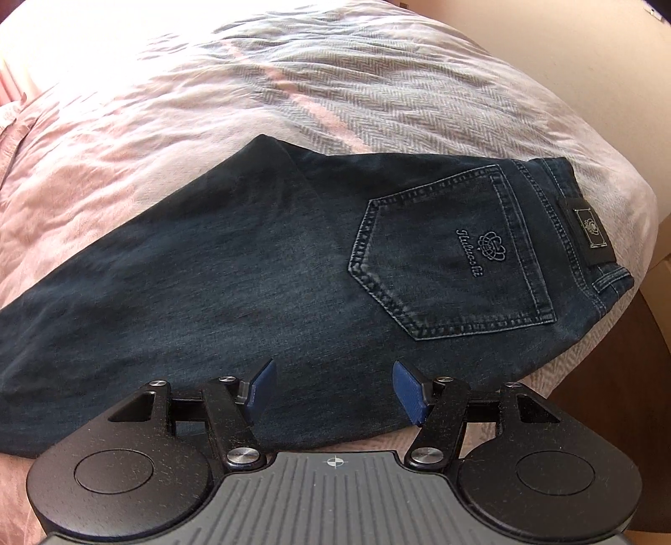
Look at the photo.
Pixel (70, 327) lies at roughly 21.5 centimeters from the camera.
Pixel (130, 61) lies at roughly 57.7 centimeters from the camera.
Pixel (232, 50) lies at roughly 51.8 centimeters from the camera.
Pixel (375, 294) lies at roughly 22.3 centimeters from the camera.
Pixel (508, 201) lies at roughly 25.0 centimeters from the camera.
